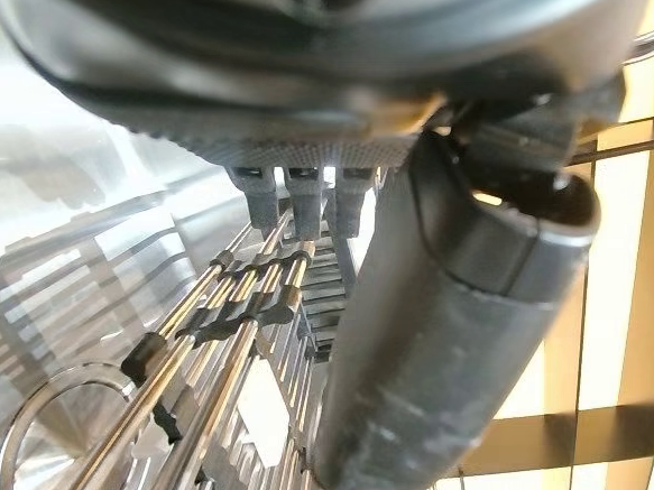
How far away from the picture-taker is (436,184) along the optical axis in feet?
0.170

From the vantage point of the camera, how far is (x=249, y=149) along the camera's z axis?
8.6 cm

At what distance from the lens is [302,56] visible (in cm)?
5.1

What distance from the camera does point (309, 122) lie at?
0.059m

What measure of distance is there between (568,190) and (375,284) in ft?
0.125

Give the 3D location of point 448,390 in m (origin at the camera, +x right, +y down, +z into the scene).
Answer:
(0.020, 0.025, 0.055)

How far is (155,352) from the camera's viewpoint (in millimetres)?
170

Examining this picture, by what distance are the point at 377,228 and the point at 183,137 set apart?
1.62 inches

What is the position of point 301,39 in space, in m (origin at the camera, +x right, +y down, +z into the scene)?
(-0.003, -0.028, 0.049)

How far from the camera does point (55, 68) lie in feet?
0.187

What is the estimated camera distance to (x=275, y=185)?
0.141 m

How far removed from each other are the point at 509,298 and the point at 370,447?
40mm

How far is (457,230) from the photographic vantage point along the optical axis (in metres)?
0.047

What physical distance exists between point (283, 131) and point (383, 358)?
44mm

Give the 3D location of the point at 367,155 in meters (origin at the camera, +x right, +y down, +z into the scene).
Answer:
(0.010, -0.021, 0.081)

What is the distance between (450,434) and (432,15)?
2.63 inches

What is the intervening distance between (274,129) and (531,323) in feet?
0.173

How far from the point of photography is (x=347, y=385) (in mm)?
66
